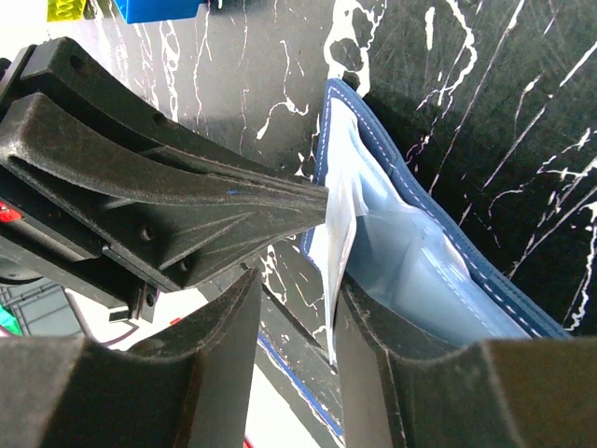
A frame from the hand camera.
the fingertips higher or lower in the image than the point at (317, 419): higher
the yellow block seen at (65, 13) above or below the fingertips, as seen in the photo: above
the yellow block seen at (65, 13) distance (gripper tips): 365 mm
